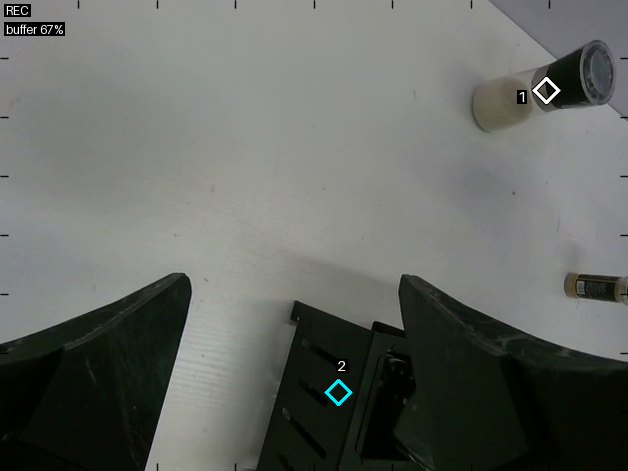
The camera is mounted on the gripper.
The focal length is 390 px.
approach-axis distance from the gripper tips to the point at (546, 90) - 0.30m.
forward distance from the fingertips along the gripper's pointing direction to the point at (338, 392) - 0.01m.
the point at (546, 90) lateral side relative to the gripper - Right.
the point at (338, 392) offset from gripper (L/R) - Right: 0.03m.
